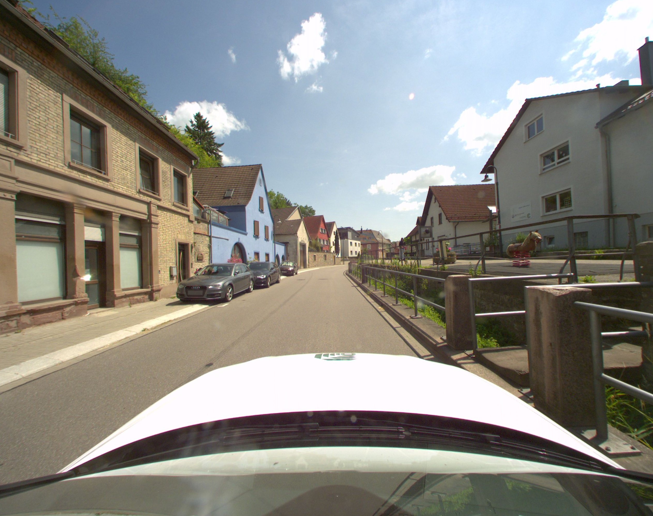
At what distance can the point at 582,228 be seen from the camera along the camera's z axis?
43.9 ft

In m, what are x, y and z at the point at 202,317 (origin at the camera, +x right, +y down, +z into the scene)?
(-3.45, 1.64, 7.11)

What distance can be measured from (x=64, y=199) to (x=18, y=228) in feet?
4.75

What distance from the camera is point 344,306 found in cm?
809

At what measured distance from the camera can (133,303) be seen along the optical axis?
30.4 feet

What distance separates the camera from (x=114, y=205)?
28.1 ft

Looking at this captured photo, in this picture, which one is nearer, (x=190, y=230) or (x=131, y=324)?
(x=131, y=324)

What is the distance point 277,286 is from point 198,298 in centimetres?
600

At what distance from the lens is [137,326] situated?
5.95m

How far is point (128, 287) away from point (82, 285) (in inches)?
86.3

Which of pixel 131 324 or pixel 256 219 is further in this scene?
pixel 256 219

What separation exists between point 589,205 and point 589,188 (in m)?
0.89

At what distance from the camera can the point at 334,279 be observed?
19.3m

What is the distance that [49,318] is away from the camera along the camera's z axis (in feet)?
21.5

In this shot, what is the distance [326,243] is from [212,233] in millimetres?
44516

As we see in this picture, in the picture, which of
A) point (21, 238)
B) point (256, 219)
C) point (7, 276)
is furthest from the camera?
point (256, 219)

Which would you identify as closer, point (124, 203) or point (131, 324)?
point (131, 324)

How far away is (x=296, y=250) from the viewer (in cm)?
3895

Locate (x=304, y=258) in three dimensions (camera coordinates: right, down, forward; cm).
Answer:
(-381, 11, 4326)

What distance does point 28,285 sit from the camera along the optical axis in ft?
21.0

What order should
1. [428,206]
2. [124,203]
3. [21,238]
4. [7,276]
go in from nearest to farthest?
[7,276]
[21,238]
[124,203]
[428,206]

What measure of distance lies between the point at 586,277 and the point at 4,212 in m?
11.2

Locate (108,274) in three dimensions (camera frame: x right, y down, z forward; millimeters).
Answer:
(-7215, 551, 8510)
